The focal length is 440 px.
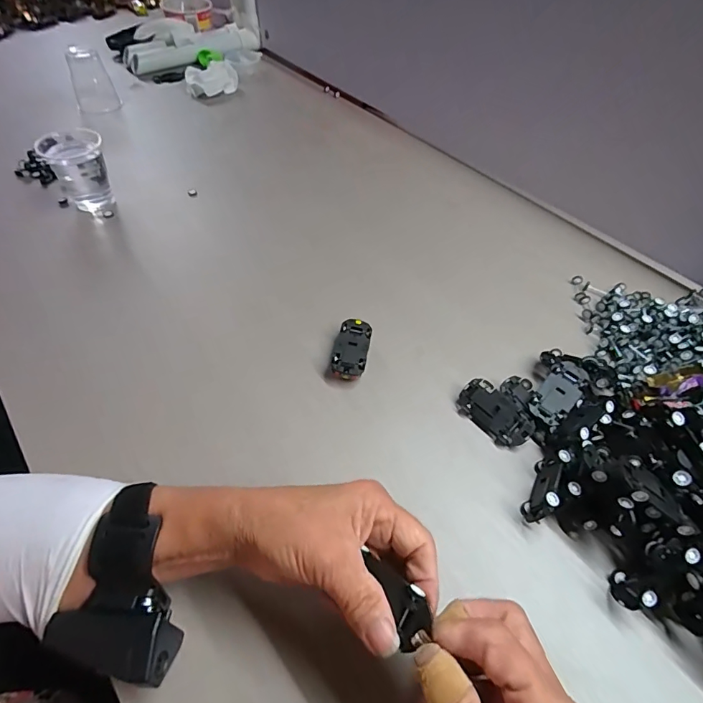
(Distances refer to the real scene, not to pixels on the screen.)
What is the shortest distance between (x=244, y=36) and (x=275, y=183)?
38.1 cm

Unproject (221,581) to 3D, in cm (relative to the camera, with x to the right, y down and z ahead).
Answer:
(-8.6, 15.1, 28.7)

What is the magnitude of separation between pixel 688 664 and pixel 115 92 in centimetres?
91.7

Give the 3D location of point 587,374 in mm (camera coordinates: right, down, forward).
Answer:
(205, 20, 380)

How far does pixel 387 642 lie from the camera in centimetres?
21.9

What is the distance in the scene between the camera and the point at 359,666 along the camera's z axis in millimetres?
270

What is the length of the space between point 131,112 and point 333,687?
79.2 centimetres

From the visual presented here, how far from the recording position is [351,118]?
706 millimetres

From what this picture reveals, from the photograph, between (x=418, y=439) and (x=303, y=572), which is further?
(x=418, y=439)

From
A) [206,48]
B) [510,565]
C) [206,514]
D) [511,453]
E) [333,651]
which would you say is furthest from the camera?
[206,48]

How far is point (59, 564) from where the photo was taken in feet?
0.811

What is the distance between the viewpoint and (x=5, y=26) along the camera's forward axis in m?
0.845

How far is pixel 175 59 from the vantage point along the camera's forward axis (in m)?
0.757

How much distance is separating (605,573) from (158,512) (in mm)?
304

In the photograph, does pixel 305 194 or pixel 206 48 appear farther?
pixel 206 48

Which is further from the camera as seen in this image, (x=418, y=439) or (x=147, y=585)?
(x=418, y=439)

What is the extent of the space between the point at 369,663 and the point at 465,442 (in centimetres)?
17.3

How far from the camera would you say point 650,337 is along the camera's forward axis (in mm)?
423

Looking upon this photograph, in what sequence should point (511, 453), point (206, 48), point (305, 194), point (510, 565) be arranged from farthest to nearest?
1. point (206, 48)
2. point (305, 194)
3. point (511, 453)
4. point (510, 565)

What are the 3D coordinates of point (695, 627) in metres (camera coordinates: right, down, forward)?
(0.220, 0.176, 0.279)

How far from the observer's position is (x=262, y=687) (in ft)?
0.871

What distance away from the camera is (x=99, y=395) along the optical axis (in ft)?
1.445

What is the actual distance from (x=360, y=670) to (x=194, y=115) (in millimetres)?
743
